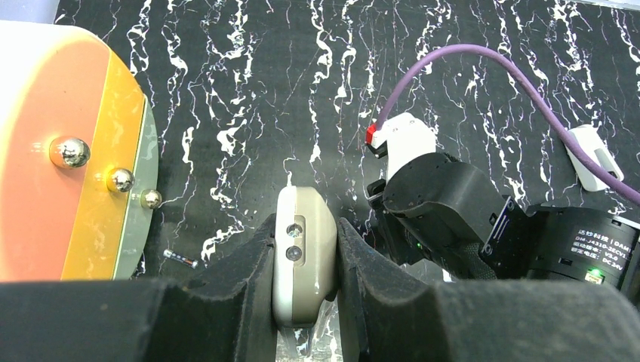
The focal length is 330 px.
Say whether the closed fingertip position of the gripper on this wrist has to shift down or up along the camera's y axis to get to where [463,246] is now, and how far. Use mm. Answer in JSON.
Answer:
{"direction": "down", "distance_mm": 27}

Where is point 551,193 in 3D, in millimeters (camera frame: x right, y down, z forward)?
(377, 15, 512)

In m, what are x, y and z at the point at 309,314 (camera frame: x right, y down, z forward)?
(-0.001, 0.040, 0.100)

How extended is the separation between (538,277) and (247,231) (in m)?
0.32

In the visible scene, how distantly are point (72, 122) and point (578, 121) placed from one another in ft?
2.34

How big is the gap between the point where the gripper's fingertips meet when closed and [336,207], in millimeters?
308

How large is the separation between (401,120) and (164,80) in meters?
0.34

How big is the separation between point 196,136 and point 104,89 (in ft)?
0.59

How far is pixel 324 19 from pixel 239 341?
55.8 centimetres

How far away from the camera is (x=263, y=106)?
477 mm

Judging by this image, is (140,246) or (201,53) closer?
(140,246)

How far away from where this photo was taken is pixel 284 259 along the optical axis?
0.11 meters

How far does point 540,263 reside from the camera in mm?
209

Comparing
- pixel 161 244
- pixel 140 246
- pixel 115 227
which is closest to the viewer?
pixel 115 227

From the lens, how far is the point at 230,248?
1.378 feet

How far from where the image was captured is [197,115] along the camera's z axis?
459 millimetres

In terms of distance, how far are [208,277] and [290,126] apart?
0.41 meters

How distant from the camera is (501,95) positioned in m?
0.55

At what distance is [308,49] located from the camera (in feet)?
1.68

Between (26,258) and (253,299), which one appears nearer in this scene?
(253,299)

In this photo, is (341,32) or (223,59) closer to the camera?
(223,59)

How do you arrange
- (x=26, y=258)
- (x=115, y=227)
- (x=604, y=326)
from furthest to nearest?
(x=115, y=227) → (x=26, y=258) → (x=604, y=326)

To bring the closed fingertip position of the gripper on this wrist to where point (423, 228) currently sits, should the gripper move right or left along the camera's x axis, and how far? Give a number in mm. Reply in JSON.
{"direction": "right", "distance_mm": 81}

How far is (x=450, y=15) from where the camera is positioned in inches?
22.66

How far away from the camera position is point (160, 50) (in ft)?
1.56

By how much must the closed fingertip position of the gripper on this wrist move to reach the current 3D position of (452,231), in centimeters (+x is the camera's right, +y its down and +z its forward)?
(9.9, 1.5, 7.7)

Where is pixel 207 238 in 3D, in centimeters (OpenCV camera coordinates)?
(-13.7, 7.0, 41.9)
